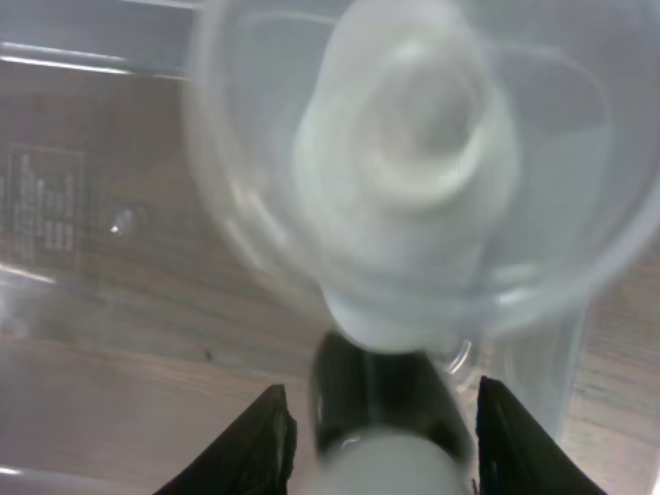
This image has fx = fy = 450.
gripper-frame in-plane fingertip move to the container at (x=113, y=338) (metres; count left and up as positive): 0.106, -0.042
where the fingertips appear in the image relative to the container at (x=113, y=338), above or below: below
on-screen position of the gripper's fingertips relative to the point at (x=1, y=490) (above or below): above
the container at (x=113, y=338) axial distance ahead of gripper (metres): 0.080
